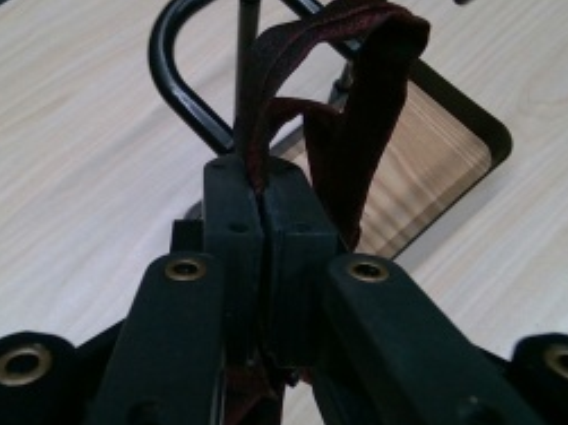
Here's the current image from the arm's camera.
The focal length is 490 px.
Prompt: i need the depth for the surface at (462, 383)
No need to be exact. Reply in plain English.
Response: I'd say 58 mm.

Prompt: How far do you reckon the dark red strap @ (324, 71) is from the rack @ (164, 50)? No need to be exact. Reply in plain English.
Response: approx 246 mm

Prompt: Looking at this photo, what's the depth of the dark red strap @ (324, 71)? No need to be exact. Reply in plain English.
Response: I'd say 368 mm.

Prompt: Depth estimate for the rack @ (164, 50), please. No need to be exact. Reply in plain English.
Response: I'd estimate 138 mm.

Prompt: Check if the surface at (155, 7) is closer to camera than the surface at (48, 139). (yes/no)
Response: No

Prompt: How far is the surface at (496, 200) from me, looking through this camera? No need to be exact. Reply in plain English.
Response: 341 mm, roughly.

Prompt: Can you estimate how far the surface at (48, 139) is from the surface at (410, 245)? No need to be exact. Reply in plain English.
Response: Estimated: 257 mm.

